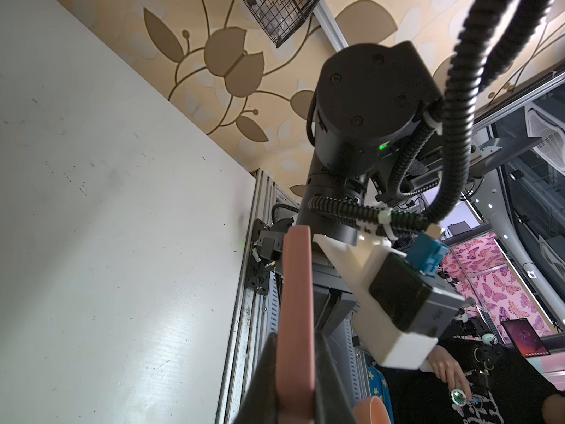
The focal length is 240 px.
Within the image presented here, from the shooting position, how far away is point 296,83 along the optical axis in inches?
25.35

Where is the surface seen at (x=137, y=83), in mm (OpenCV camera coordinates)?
(-334, -278, 567)

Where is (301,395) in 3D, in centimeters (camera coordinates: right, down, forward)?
(0.5, 4.6, 6.4)

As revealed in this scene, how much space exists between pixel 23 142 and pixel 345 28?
24.91 inches

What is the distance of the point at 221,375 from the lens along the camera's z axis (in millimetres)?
425

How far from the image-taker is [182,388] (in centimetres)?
37.1

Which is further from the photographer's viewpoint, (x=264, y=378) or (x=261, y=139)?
(x=261, y=139)

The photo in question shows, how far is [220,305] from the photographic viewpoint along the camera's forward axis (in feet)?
1.588

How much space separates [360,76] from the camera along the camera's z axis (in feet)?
0.513

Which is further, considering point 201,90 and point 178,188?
point 201,90

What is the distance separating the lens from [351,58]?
0.525 feet

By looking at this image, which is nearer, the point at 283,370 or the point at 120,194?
the point at 283,370

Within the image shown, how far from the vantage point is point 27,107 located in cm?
38.0

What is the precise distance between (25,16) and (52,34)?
35 mm

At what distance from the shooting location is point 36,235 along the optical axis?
325 millimetres

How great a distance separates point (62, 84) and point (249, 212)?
43.4 cm

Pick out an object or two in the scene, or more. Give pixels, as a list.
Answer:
- pink phone case (296, 293)

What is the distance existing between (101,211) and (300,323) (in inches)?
17.03
